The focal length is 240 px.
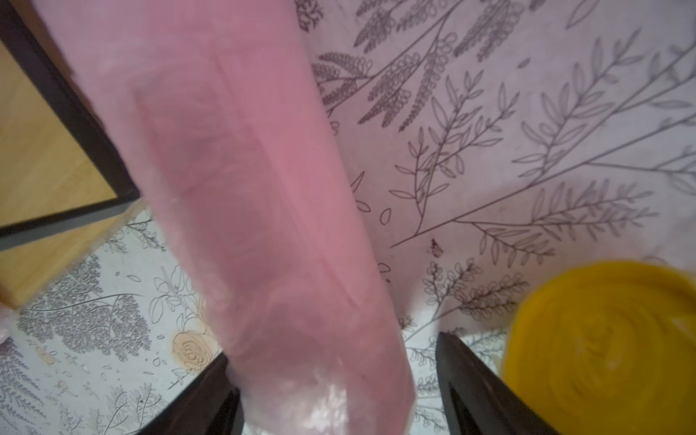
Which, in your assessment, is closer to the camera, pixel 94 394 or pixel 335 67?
pixel 335 67

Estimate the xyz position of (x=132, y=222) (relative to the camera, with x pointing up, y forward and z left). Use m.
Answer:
(-0.005, 0.125, 0.109)

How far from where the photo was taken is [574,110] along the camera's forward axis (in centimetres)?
7.4

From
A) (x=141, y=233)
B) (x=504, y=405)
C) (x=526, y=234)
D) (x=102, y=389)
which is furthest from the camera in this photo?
(x=102, y=389)

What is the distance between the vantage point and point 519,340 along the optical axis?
0.264ft

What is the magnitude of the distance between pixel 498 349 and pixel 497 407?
44 mm

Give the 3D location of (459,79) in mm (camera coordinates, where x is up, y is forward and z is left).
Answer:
(40, 78, -37)

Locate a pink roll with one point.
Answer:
[245, 189]

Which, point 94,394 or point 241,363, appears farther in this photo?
point 94,394

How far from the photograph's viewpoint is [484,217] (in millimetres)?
88

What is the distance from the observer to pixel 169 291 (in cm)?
13.5

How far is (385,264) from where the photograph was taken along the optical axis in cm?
10.3

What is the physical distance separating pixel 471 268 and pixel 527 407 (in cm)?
4.2

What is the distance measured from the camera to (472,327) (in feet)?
0.33

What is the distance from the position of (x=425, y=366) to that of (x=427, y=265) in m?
0.05

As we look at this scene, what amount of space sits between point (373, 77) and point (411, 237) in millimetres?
56

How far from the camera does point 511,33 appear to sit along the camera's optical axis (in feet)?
0.23

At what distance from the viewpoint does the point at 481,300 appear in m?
0.10
